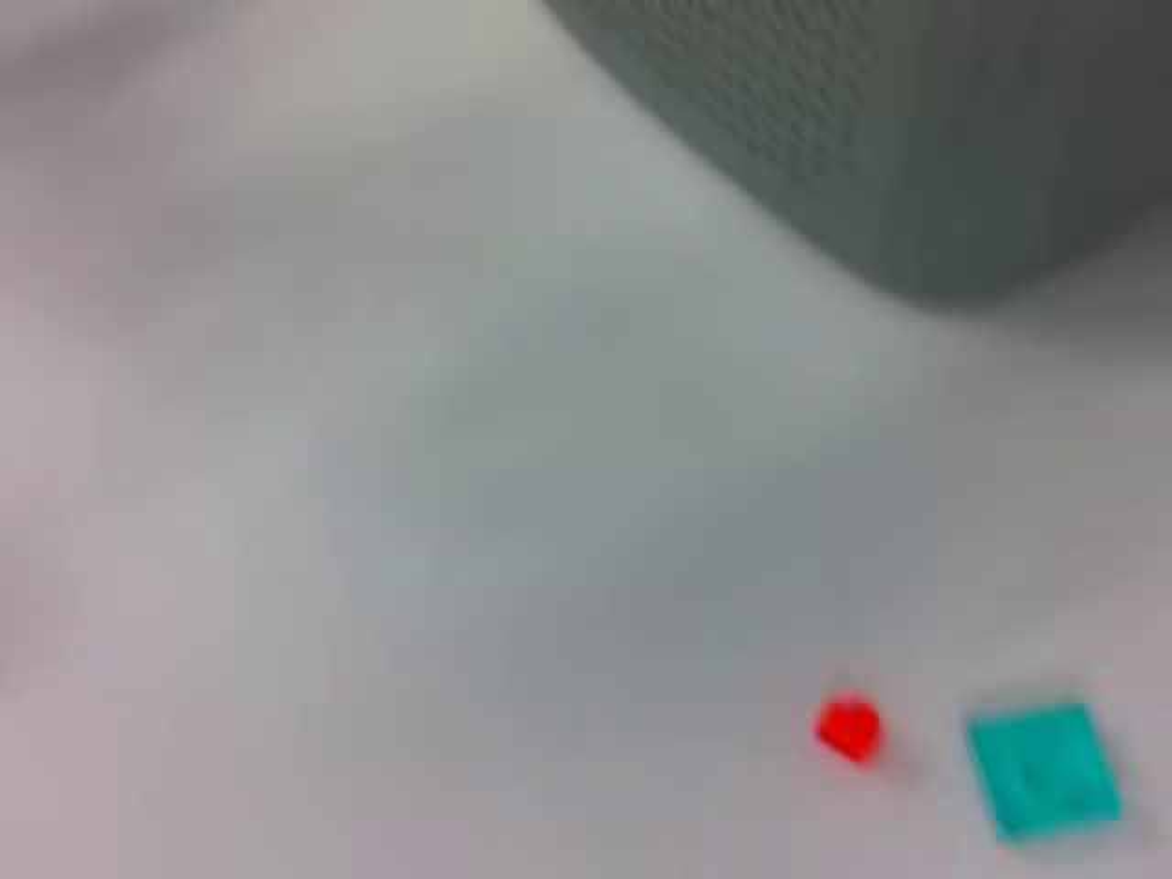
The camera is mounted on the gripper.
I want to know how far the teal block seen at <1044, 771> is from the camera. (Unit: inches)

11.9 inches

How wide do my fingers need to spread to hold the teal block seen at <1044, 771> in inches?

1.4 inches

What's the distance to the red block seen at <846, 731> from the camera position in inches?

12.4 inches

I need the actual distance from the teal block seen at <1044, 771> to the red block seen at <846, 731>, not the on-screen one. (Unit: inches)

2.1 inches

